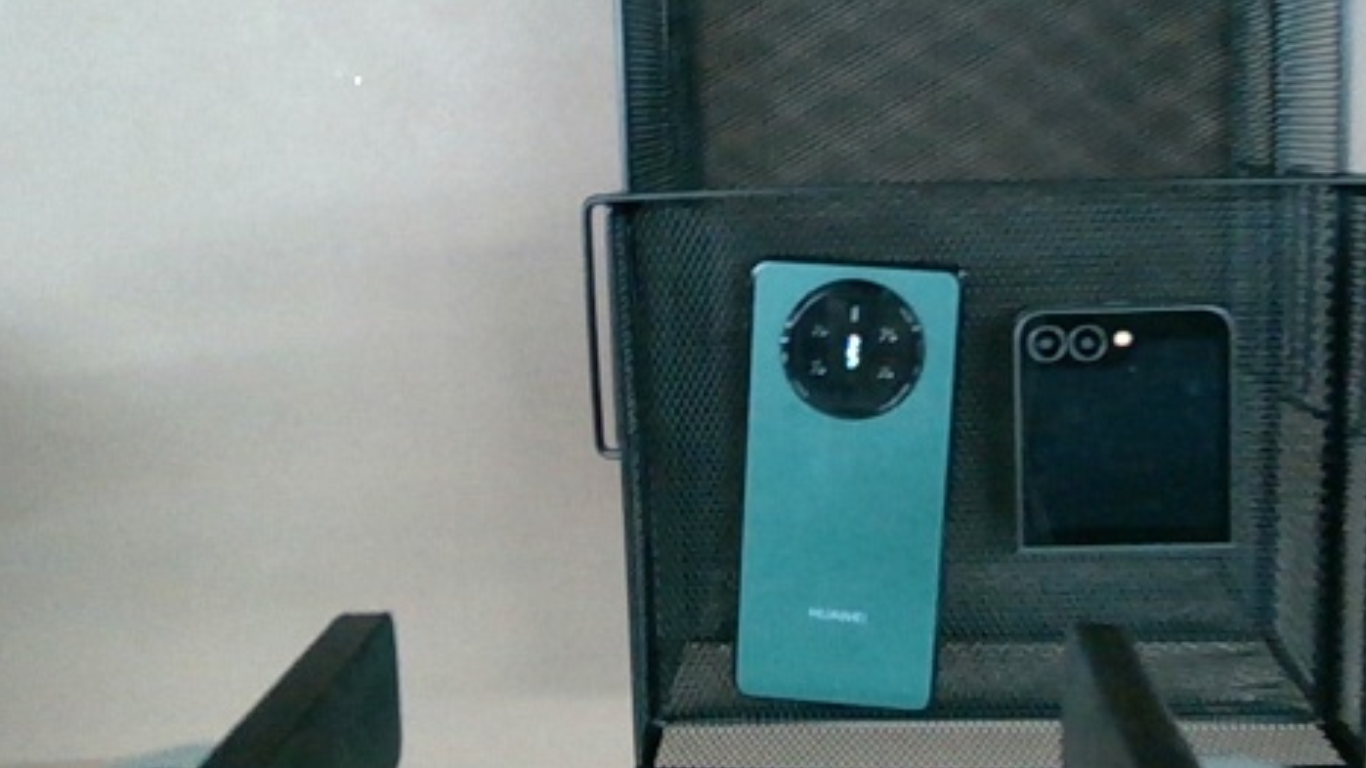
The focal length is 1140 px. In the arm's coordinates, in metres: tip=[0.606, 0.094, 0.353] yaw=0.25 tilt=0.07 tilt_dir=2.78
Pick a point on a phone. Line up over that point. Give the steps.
Phone: at (851, 341)
Where the gripper would land: (816, 366)
Offset right in the image ≈ 0.011 m
Offset up in the image ≈ 0.008 m
Image right, in the arm's axes = (cos(yaw), sin(yaw)) = (cos(0.25), sin(0.25)) = (0.969, 0.247)
Image up, in the arm's axes = (-sin(yaw), cos(yaw)) = (-0.247, 0.969)
Move = offset right · image right + offset up · image up = 0.011 · (0.969, 0.247) + 0.008 · (-0.247, 0.969) = (0.009, 0.010) m
Goal = tip + move = (0.606, 0.094) + (0.009, 0.010) = (0.615, 0.104) m
Length of the move = √(0.009² + 0.010²) = 0.013 m
Lined up before the move (within 0.02 m)? 0.013 < 0.02, so yes
